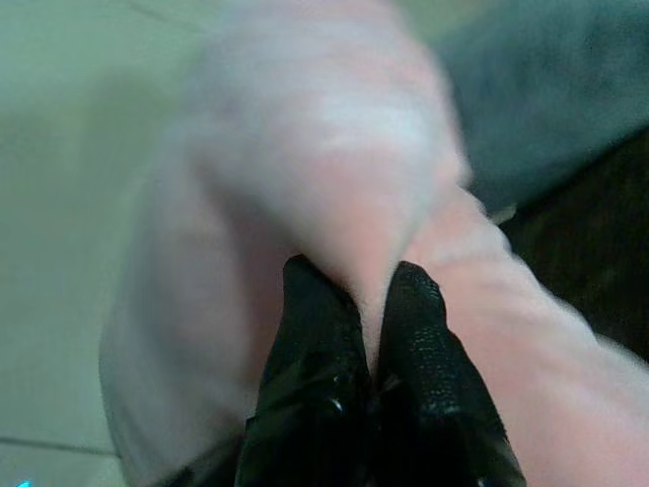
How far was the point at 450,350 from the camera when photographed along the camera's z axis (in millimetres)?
65

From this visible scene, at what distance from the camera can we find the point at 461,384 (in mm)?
62

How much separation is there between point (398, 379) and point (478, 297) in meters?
0.056

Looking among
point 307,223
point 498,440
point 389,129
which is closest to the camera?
point 498,440

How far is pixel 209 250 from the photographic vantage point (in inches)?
5.04

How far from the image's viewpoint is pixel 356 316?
0.068 meters

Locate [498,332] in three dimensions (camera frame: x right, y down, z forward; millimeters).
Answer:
(42, 22, 103)

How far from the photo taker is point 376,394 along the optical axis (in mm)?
65

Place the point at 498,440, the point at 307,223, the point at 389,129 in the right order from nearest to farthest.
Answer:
the point at 498,440, the point at 307,223, the point at 389,129

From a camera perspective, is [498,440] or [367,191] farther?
[367,191]

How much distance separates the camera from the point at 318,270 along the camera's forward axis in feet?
0.251

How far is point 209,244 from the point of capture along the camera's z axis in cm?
12.8

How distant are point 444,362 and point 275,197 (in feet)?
0.162

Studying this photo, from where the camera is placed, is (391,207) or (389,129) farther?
(389,129)

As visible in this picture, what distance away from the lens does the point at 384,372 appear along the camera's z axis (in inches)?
2.55

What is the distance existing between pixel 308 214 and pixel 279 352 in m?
0.028

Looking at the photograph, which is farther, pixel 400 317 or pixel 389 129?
pixel 389 129

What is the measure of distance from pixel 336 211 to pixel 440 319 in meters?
0.027

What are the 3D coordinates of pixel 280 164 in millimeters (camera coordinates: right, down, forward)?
(-11, -18, 96)

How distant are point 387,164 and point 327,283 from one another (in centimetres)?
3.5

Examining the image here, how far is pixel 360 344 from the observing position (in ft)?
0.213

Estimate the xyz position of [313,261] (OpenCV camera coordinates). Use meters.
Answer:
(-0.002, 0.004, 0.079)
